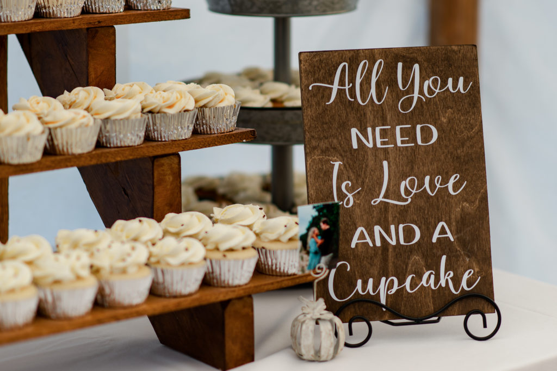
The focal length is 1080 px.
the white paper cupcake liner at (66, 301) longest visible dimension: 0.2 ft.
range to the white frosted cupcake at (65, 284): 4.1 ft.
the white frosted cupcake at (65, 284) width estimate: 0.2 ft.
